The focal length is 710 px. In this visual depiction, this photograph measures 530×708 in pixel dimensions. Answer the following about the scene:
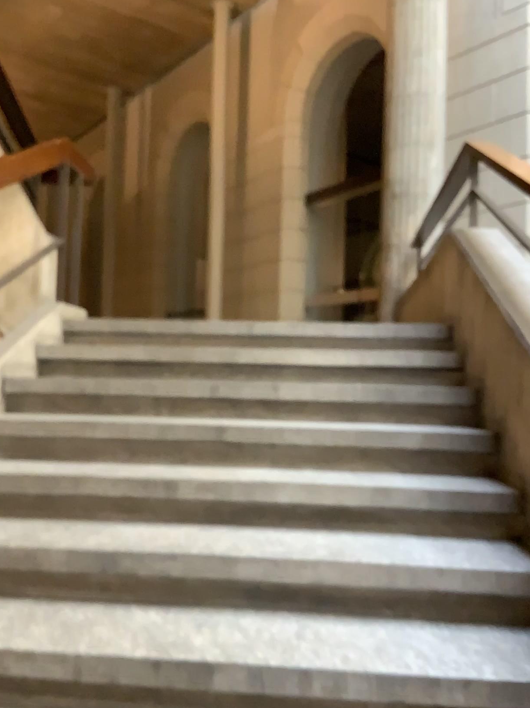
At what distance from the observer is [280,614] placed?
181 centimetres

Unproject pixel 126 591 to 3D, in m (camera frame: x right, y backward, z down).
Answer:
(-0.38, -1.93, 0.65)

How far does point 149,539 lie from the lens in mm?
1965

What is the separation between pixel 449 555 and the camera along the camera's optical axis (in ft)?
6.41

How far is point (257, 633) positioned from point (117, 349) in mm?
2011

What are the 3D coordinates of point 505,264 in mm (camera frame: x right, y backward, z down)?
(962, -2855, -356)

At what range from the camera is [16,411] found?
9.30 ft

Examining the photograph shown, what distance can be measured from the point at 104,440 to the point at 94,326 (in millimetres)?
1319

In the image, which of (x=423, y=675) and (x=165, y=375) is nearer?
(x=423, y=675)

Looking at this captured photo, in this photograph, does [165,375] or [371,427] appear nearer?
[371,427]

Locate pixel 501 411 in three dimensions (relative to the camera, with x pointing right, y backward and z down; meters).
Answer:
(0.79, -2.37, 0.19)

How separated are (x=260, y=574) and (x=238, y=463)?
57cm

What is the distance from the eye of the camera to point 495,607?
1822mm

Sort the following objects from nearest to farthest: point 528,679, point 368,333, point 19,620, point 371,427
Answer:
point 528,679 → point 19,620 → point 371,427 → point 368,333

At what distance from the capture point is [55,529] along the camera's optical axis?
6.57 ft

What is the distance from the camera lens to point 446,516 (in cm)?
218

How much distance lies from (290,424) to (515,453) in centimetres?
80

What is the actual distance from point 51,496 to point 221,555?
706 millimetres

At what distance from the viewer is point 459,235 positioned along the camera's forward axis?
360 centimetres

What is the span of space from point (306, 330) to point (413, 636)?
2.08 meters

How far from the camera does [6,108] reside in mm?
3510

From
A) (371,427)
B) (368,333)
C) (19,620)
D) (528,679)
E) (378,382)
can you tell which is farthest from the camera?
(368,333)

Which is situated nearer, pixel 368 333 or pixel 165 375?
pixel 165 375
